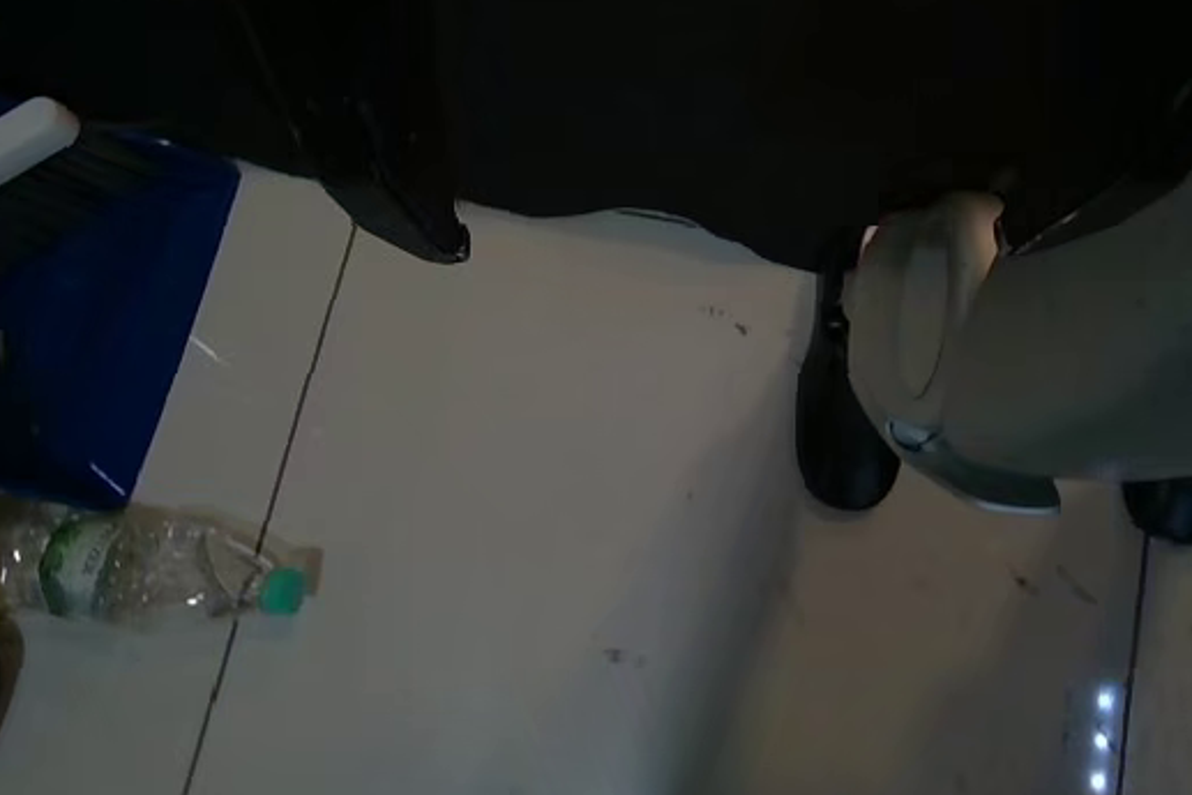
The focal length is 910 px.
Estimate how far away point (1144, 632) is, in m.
0.560
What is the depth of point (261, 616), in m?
0.597
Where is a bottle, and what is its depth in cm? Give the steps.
Location: (141, 568)
Edge pixels: (127, 512), (127, 623)
Span in pixels = 623 - 512 = 111 px
Actual span ~ 7.2 cm
Depth = focal length * actual span / span in pixels = 910 * 7.2 / 111 = 59.0 cm
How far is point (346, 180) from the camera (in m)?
0.090
